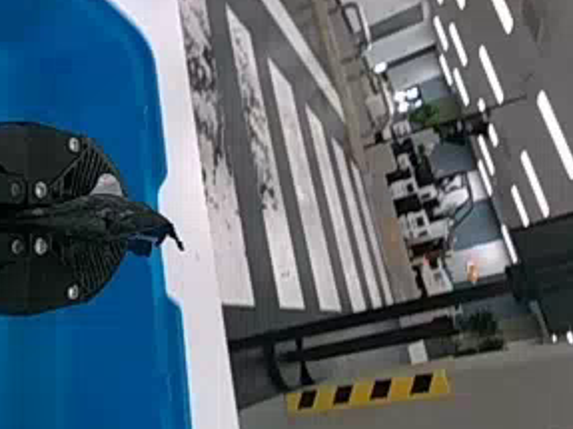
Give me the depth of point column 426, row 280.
Approximately 890.1 centimetres

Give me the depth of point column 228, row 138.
Approximately 252.8 centimetres

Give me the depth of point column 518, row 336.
Approximately 1116.8 centimetres

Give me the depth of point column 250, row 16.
Approximately 368.1 centimetres

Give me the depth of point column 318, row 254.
Approximately 349.8 centimetres

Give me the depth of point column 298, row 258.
Approximately 304.4 centimetres

